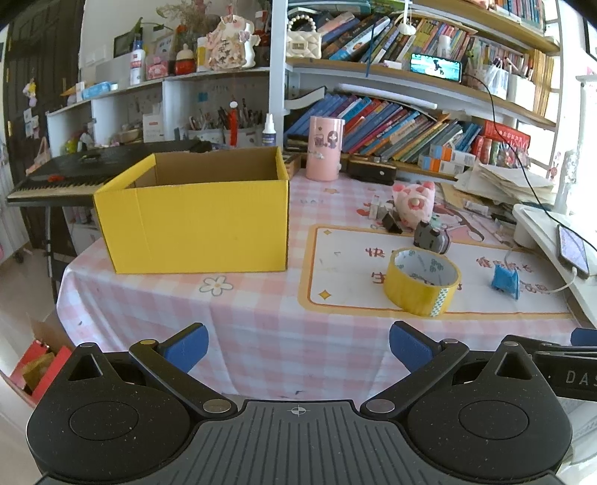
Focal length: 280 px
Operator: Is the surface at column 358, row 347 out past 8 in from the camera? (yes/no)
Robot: Yes.
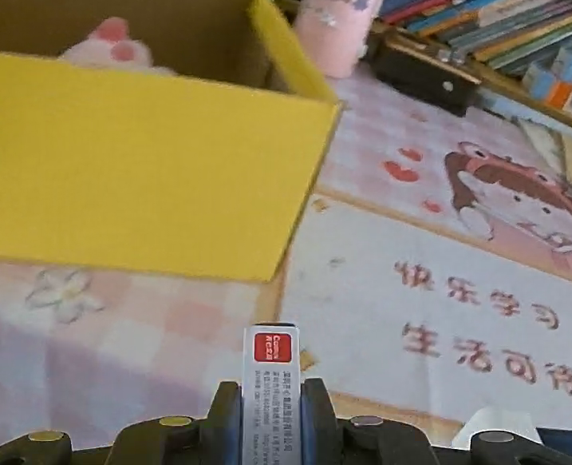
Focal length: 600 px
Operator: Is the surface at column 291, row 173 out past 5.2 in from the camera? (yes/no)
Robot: Yes.
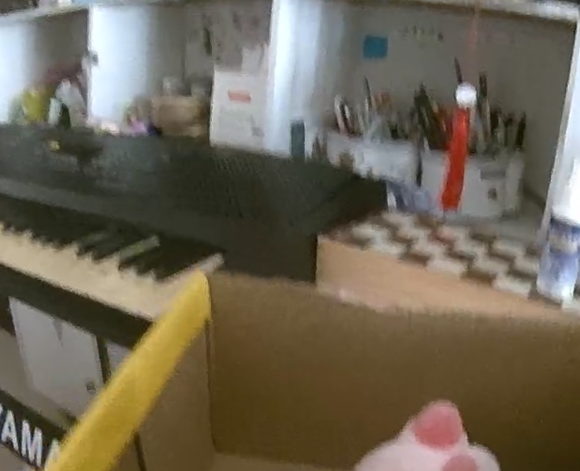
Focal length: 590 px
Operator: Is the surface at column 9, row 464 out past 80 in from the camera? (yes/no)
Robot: No.
